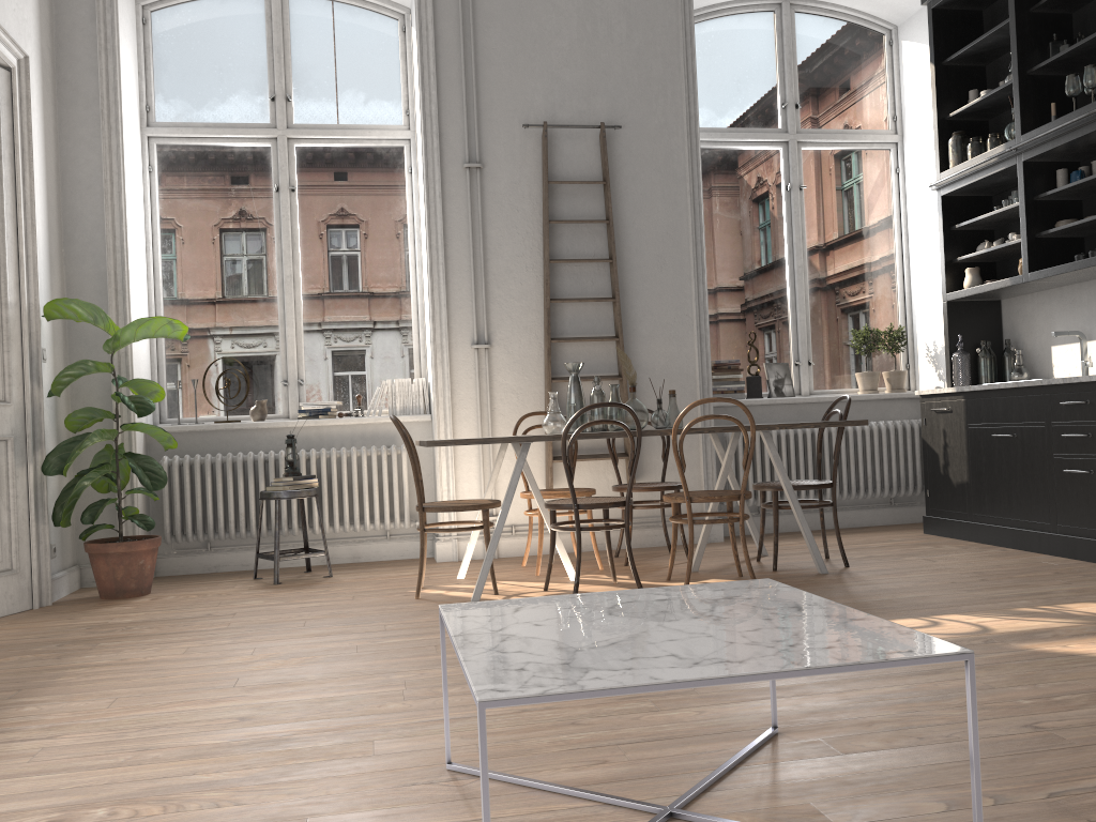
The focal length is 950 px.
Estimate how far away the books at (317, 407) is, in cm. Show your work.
Edge pixels: (299, 406), (336, 407)
True span ≈ 24.6 cm
Apparent span = sqrt((336 - 299)^2 + (407 - 406)^2) = 37 px
Distance from the camera = focal length * true span / apparent span = 950 * 24.6 / 37 = 631.6 cm
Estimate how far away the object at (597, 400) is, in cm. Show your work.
Edge pixels: (599, 376), (599, 429)
True span ≈ 28.6 cm
Apparent span = 429 - 376 = 53 px
Distance from the camera = focal length * true span / apparent span = 950 * 28.6 / 53 = 512.6 cm
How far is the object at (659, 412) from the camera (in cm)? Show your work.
Edge pixels: (652, 379), (655, 428)
True span ≈ 26.6 cm
Apparent span = sqrt((655 - 652)^2 + (428 - 379)^2) = 49 px
Distance from the camera = focal length * true span / apparent span = 950 * 26.6 / 49 = 515.7 cm
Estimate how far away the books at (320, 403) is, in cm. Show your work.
Edge pixels: (299, 403), (342, 403)
True span ≈ 28.5 cm
Apparent span = 342 - 299 = 43 px
Distance from the camera = focal length * true span / apparent span = 950 * 28.5 / 43 = 629.7 cm
